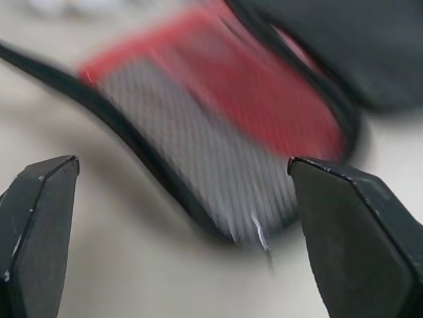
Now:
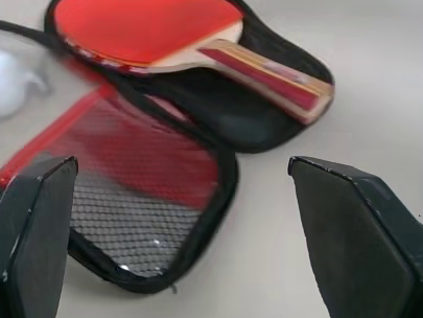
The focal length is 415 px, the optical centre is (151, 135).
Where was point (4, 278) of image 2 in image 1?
on the gripper
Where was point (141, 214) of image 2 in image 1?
[243, 157]
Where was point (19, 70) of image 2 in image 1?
out of view
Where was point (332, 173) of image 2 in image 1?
on the gripper
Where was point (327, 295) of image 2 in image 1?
on the gripper
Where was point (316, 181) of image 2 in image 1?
on the gripper
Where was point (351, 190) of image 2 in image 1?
on the gripper
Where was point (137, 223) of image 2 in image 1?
[237, 165]
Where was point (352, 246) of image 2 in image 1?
on the gripper
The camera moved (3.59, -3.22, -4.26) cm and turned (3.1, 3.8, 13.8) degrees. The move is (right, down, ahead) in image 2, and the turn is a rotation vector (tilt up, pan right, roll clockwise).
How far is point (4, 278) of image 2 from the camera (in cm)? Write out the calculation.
Match in image 1: it moves with the camera, so can't triangulate
Depth by eye ≈ 5.9 cm
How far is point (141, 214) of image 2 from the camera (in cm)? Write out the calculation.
Match in image 1: (243, 157)
Lens distortion: small
Without the rotation = (243, 157) rotated by (-3.1, -3.8, -13.8) degrees = (220, 160)
Parallax in x = 220 − 141 = 79 px
Pixels from centre = 220 − 151 = 69 px
Depth = (focal length × move right − pixels from centre × move ahead) ÷ parallax = (415 × 3.59 − 69 × (-4.26)) ÷ 79 = (1489.85 − (-293.94)) ÷ 79 = 1783.79 ÷ 79 = 22.6 cm
